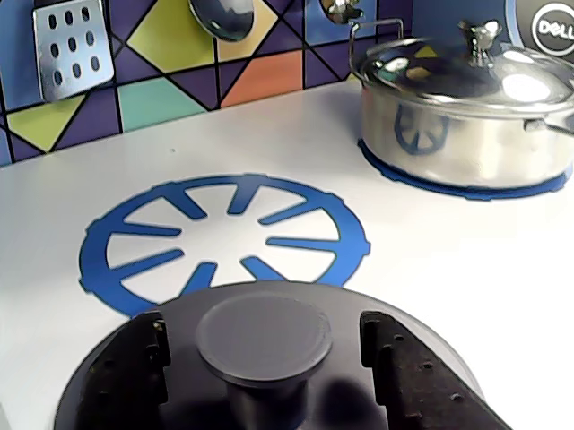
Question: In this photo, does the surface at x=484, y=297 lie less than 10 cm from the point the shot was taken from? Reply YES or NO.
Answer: NO.

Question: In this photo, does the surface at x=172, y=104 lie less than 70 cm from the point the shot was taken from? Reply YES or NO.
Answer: YES.

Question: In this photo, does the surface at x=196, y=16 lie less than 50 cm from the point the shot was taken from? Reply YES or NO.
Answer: YES.

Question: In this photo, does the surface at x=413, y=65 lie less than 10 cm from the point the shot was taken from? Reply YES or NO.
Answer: NO.

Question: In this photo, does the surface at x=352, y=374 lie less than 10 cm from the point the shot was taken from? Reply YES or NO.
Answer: NO.

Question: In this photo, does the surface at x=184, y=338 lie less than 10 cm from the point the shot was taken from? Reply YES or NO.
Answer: NO.

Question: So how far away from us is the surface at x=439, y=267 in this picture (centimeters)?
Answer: The surface at x=439, y=267 sits about 18.5 cm away.

